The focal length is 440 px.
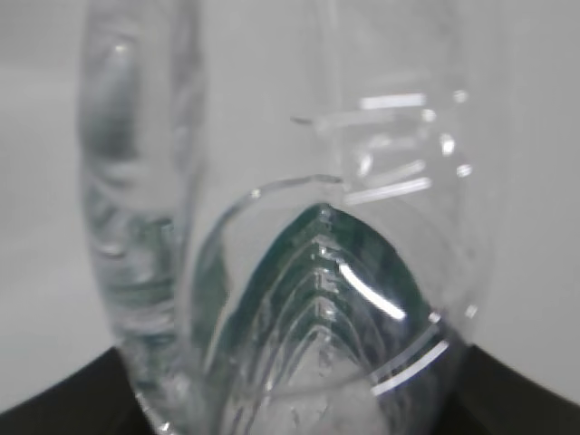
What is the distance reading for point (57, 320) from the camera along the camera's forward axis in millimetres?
258

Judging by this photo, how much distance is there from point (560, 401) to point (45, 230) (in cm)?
24.2

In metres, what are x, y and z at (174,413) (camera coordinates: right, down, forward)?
(-0.023, 0.042, 0.089)

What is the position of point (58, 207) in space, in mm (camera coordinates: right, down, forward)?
(-127, 3, 243)

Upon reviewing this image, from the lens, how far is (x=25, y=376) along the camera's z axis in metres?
0.242

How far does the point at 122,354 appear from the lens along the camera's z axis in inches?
3.27

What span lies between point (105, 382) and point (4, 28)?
19.0cm

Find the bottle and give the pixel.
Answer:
(318, 272)

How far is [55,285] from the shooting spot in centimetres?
25.1

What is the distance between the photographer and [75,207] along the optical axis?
25.6 centimetres

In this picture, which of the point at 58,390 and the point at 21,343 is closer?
the point at 58,390

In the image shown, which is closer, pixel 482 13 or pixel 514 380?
pixel 514 380

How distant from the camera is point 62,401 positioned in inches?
2.60

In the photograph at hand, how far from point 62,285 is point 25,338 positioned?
0.106ft

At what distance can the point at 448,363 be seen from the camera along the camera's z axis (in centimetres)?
7.9

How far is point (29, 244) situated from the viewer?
229 mm

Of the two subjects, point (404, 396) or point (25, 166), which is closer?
point (404, 396)

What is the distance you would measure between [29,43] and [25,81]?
0.69 inches
